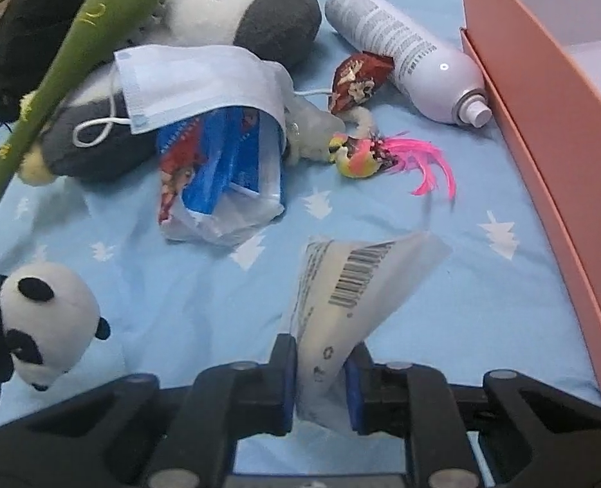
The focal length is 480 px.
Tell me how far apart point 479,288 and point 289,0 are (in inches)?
11.75

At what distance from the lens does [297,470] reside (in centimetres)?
21.8

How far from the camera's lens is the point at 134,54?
1.001 ft

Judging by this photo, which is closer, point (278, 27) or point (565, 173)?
point (565, 173)

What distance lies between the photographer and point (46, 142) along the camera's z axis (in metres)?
0.372

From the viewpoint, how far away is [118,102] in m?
0.371

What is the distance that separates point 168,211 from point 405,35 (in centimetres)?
23.2

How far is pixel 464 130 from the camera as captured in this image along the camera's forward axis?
0.339 metres

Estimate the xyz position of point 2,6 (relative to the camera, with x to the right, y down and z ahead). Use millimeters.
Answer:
(-1158, -901, 1415)

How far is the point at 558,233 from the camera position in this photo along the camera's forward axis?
0.238 meters

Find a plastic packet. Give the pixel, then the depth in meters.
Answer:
[360,283], 0.122 meters

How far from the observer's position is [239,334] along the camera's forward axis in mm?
284

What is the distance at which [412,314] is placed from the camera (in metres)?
0.262

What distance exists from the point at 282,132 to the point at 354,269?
0.237 m

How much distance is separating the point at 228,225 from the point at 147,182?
4.58 inches

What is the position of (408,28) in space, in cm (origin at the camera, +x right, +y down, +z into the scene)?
(8.8, -17.7, 35.8)

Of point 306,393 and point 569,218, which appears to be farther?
point 569,218
